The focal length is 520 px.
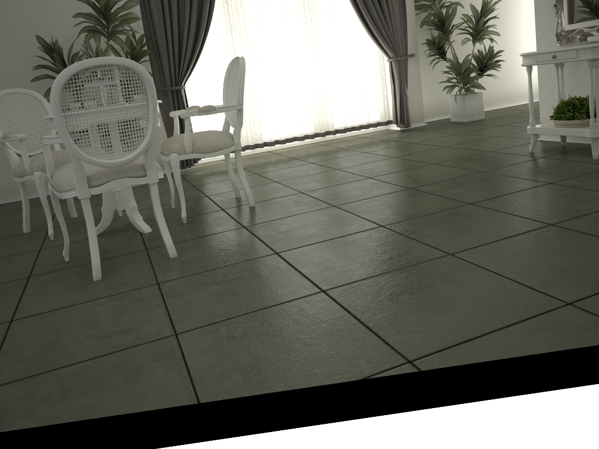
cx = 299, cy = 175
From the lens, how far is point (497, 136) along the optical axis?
5283mm

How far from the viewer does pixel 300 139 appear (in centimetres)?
637

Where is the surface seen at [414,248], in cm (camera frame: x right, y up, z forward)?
(53, -34, 240)

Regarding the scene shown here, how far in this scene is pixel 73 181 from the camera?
2551 mm

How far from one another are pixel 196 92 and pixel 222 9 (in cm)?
98

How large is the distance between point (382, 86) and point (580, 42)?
2774 mm

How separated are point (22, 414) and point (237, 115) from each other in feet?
7.90

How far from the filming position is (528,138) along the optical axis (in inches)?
194

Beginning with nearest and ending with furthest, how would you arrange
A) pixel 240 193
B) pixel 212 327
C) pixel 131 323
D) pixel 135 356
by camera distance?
pixel 135 356
pixel 212 327
pixel 131 323
pixel 240 193

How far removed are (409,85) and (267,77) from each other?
6.59 feet

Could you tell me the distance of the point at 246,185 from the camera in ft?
12.0

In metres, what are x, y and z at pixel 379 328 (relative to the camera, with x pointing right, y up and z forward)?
(0.27, -0.50, 1.70)

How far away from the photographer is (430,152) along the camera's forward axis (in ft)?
16.0

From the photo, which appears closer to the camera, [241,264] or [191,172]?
[241,264]

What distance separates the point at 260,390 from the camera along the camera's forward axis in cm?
145

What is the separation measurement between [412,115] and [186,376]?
594cm

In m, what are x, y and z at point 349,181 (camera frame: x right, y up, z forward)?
(0.39, -0.05, 4.08)

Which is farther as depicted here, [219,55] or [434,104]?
[434,104]

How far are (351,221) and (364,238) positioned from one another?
0.34m

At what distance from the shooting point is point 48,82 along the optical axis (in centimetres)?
539

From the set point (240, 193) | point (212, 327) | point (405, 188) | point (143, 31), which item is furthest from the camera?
point (143, 31)

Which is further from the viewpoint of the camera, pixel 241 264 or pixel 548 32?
pixel 548 32

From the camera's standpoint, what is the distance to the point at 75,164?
8.08 feet
